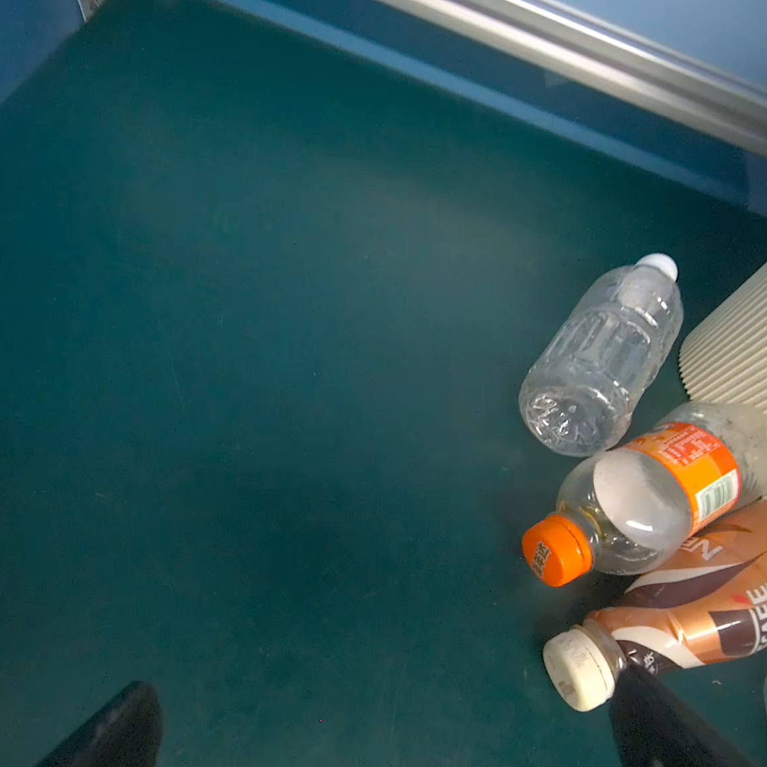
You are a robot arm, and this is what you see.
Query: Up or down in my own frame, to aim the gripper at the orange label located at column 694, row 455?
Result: Go down.
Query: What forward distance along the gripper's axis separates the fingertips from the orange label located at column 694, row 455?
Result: Something like 13.8 cm.
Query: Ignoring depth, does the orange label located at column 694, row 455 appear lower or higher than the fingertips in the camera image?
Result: The orange label located at column 694, row 455 is higher in the camera image.
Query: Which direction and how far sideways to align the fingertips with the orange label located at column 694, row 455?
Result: Best guess: 16.7 cm to the right.
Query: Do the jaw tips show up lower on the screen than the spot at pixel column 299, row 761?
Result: No.
